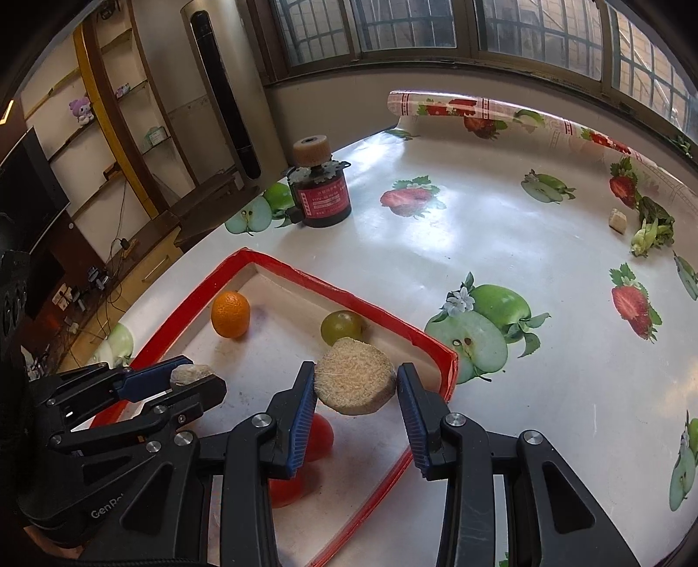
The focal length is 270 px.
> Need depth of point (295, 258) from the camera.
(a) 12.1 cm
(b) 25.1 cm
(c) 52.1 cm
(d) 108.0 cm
b
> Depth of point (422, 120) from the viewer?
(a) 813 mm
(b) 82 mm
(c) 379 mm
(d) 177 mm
c
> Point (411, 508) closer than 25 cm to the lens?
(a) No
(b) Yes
b
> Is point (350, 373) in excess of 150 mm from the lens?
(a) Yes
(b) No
b
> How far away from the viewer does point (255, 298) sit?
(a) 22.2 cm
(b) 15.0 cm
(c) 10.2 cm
a
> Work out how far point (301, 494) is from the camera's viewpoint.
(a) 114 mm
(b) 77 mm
a
